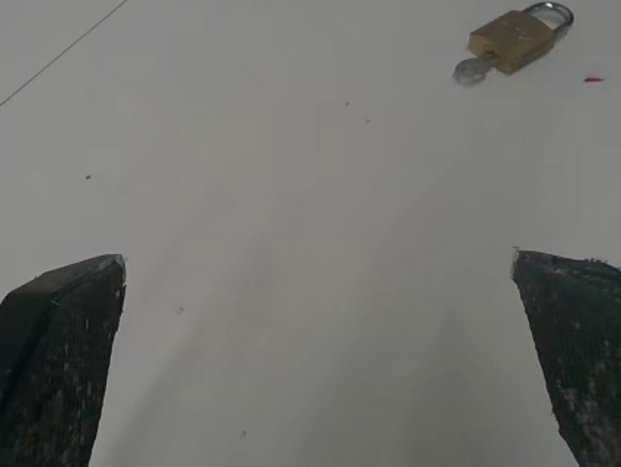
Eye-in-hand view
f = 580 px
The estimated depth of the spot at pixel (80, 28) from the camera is 0.29 m.
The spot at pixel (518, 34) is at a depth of 0.22 m.
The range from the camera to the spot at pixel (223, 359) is 0.17 m.
